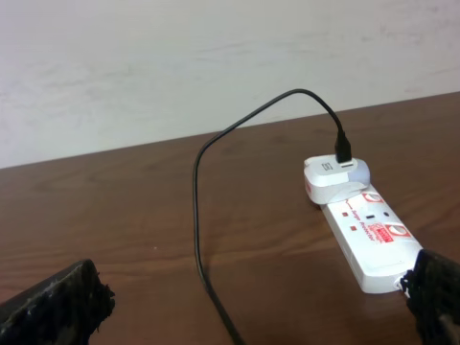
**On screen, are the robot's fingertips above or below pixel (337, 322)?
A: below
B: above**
B

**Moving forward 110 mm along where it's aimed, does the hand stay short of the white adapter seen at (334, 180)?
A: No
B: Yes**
B

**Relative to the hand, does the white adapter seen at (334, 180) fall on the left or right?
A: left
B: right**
B

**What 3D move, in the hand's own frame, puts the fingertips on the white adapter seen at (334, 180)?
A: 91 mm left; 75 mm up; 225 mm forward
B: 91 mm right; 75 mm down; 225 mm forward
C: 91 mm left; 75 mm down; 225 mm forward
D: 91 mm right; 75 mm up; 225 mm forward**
B

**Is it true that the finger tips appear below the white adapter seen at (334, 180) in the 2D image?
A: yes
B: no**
A

